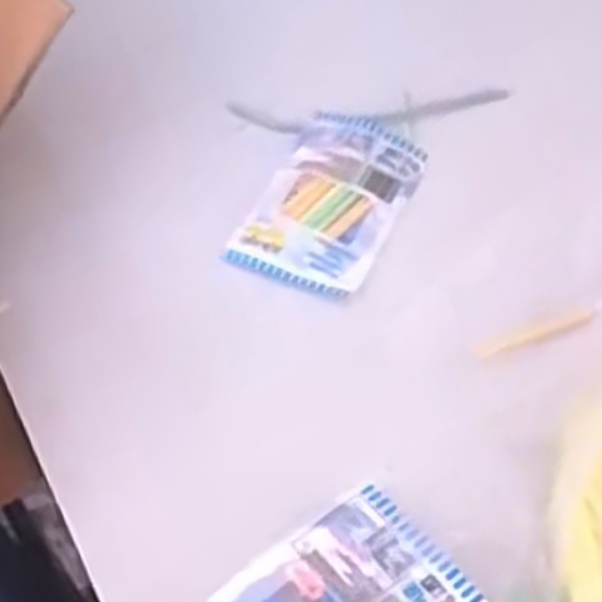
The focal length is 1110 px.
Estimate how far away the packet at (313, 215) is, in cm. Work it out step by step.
Edges: (376, 122), (286, 282)
Actual size ≈ 9.0 cm
Size in the image = √((376 - 286)² + (282 - 122)²) = 184 px
Depth = focal length · actual size / size in the image = 1110 · 9.0 / 184 = 54.3 cm
